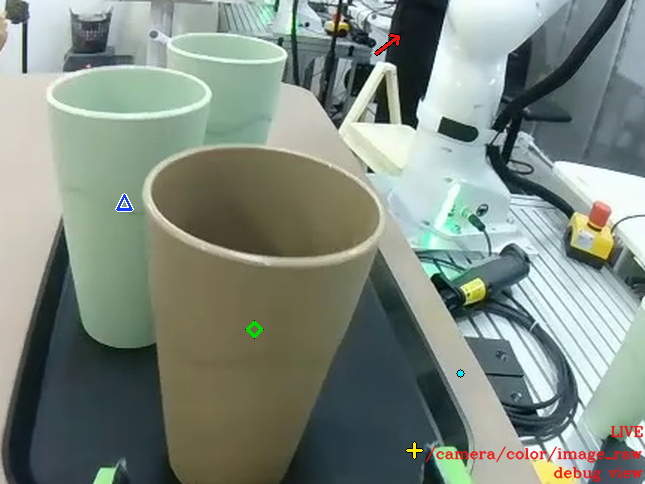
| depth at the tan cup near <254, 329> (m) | 0.171 |
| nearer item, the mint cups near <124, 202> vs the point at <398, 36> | mint cups near <124, 202> |
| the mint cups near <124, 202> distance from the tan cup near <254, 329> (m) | 0.124 |
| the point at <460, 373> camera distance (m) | 0.364 |
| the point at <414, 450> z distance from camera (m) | 0.297 |
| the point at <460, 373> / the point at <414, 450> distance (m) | 0.085 |
